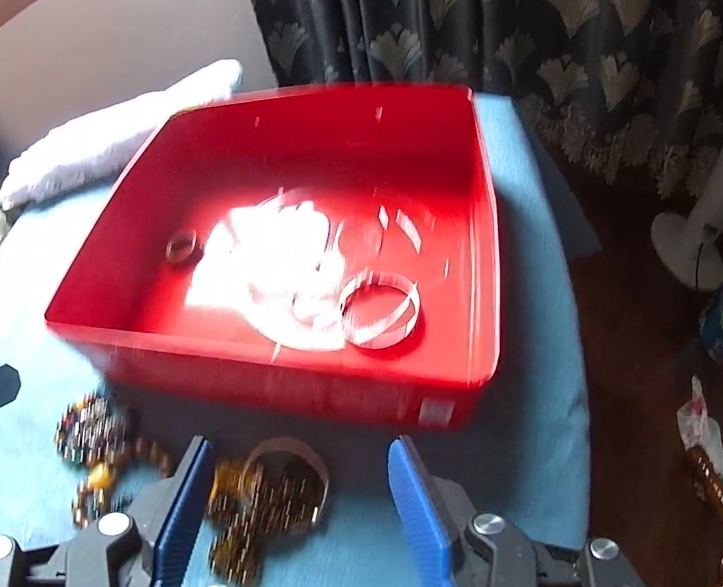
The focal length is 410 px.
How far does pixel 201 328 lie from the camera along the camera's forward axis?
10.02 inches

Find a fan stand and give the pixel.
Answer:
(702, 222)

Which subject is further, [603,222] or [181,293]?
[603,222]

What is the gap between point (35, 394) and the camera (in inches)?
9.24

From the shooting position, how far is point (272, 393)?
19.2cm

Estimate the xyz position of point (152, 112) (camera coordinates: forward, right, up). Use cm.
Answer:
(37.1, -21.4, 20.4)

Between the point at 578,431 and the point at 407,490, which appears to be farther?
the point at 578,431

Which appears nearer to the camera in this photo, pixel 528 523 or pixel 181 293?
pixel 528 523

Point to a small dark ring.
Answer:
[181, 247]

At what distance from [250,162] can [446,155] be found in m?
0.171

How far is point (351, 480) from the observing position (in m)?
0.194

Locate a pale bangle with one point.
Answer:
(380, 307)

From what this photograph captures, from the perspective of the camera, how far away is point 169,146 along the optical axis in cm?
30.7

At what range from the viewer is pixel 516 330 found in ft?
0.770

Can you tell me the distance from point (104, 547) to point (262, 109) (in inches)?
12.82

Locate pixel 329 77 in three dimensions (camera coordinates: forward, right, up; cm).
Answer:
(83.2, -5.5, 49.0)

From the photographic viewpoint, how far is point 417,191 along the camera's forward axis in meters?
0.309

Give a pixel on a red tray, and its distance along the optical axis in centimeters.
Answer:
(233, 368), 17.5 centimeters

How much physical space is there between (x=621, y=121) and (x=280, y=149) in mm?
881

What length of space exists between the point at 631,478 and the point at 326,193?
76.4 cm

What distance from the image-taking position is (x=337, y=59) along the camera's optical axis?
0.796 meters
